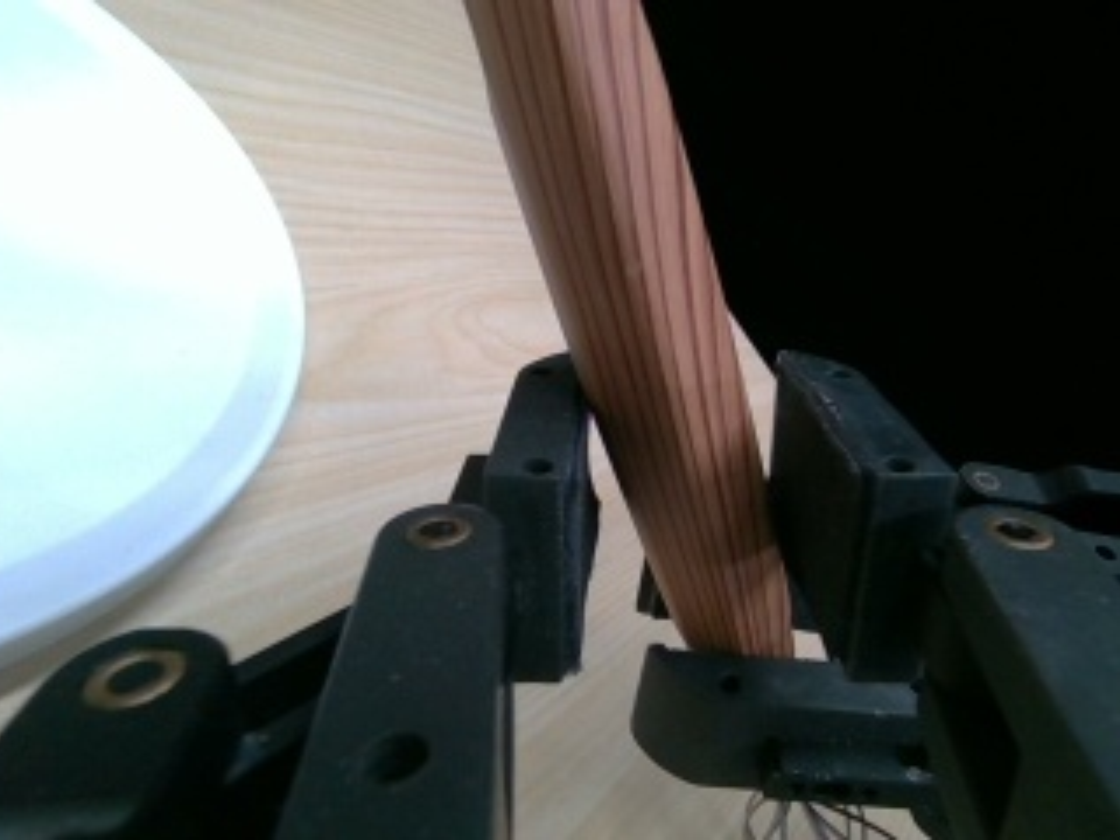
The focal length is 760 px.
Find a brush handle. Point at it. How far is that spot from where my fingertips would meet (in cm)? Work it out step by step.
Where the fingertips would meet: pixel (700, 434), depth ≈ 11.2 cm
Brush handle: pixel (575, 75), depth ≈ 7.7 cm
Ahead = object depth - fingertip depth = 7.7 - 11.2 = -3.5 cm
Right of the fingertips ≈ -1.6 cm
Down from the fingertips ≈ -3.7 cm
Distance = sqrt(ahead^2 + right^2 + down^2) = sqrt((-3.5)^2 + (-1.6)^2 + (-3.7)^2) = 5.3 cm
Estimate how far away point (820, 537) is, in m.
0.093
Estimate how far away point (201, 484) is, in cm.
16.0
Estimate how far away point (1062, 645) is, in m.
0.058
